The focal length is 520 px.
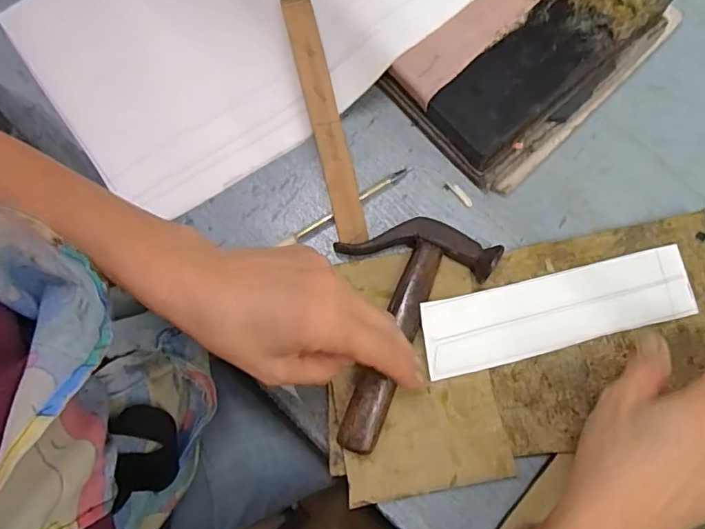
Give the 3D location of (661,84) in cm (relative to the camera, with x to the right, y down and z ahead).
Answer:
(25.0, -14.5, 41.4)

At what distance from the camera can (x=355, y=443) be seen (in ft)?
1.139

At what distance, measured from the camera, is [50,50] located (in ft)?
1.447

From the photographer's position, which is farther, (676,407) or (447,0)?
(447,0)

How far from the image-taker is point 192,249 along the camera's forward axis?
29.4 centimetres

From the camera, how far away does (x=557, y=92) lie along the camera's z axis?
1.223ft

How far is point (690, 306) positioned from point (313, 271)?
0.279 metres

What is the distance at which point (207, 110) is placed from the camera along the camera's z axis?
0.426 m

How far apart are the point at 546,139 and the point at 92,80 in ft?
1.213

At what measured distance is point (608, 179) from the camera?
15.97 inches

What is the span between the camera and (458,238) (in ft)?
1.237

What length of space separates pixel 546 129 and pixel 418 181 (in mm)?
105

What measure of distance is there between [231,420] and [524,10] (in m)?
0.429

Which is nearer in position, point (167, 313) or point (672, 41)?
point (167, 313)

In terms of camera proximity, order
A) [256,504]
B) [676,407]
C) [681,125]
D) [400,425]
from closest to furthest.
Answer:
[676,407] < [400,425] < [681,125] < [256,504]

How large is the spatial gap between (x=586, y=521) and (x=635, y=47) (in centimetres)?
34.1

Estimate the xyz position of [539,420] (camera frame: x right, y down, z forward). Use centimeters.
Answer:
(13.3, 11.1, 36.6)

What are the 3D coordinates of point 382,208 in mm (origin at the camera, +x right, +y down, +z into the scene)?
(24, -44, 408)

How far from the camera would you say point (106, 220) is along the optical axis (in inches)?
11.69

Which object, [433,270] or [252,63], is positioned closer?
[433,270]

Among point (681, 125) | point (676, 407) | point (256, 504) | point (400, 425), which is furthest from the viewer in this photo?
point (256, 504)

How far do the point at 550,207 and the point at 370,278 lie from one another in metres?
0.152

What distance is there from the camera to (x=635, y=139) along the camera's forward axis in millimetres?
412
